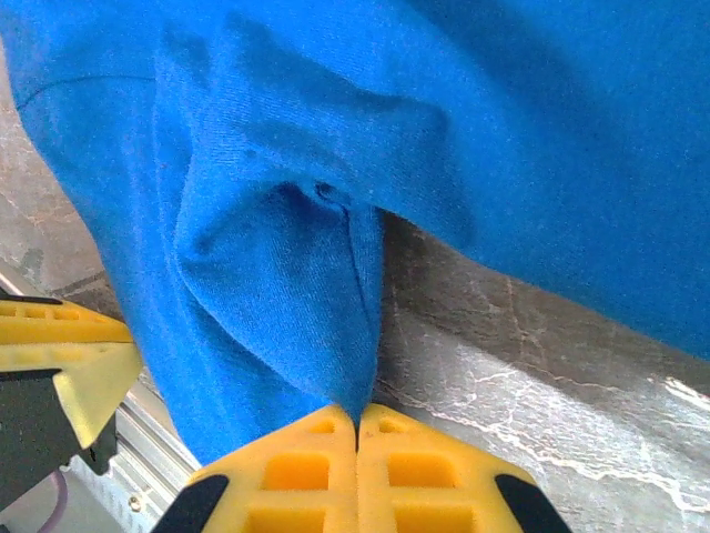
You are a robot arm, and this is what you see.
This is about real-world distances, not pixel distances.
The distance separating the point at 483,308 and the point at 351,167 is roughly 5 centimeters.
Relative to the camera, the point at 351,167 sits at a depth of 9 centimeters.
The depth of the point at 600,51 is 8 centimeters.
